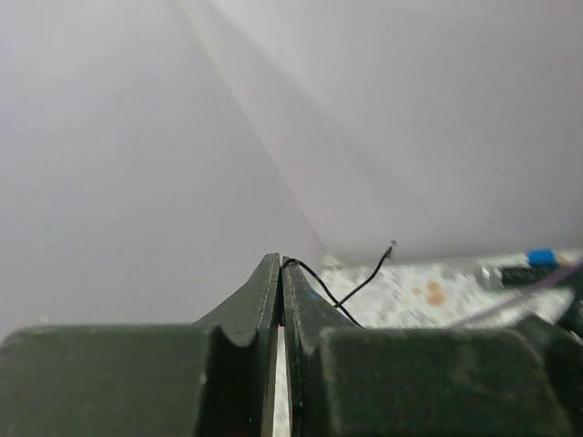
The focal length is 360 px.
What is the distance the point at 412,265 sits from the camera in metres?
0.901

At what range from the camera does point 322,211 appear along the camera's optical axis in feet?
3.378

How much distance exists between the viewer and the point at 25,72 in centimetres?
57.4

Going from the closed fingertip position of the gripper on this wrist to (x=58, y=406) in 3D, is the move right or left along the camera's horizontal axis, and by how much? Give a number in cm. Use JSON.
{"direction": "left", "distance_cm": 1.7}

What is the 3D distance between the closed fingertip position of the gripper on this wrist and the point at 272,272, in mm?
32

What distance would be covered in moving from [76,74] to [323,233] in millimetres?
735

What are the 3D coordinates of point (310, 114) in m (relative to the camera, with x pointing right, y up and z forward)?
(0.060, 0.250, 0.831)

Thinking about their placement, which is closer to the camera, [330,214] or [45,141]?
[45,141]

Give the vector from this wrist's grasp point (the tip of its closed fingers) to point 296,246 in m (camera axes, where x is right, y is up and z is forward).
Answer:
(0.036, -0.052, 0.881)

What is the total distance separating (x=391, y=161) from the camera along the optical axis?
2.626ft

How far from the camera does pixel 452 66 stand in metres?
0.611

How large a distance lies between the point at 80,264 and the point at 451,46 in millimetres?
722

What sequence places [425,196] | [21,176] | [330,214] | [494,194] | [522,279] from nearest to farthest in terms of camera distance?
[21,176]
[522,279]
[494,194]
[425,196]
[330,214]

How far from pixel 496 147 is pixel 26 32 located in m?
0.850

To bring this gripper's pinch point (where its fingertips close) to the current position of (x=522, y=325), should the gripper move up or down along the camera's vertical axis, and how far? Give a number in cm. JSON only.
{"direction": "down", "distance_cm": 8.1}

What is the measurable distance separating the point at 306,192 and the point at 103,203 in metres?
0.540

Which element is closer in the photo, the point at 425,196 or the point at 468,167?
the point at 468,167

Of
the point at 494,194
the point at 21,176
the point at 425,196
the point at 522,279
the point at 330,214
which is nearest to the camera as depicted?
the point at 21,176

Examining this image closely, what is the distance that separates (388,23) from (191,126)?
454 mm

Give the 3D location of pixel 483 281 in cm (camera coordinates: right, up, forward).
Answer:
(39.9, -12.0, 71.1)

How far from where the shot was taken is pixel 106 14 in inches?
27.10

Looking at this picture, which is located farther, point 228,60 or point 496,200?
point 228,60

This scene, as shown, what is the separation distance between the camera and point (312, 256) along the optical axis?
108.1 centimetres

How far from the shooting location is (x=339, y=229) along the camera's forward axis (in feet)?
3.406

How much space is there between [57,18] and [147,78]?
0.567 feet

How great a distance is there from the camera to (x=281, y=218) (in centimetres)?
99.3

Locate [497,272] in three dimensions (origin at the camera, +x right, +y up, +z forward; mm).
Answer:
(419, -100, 695)
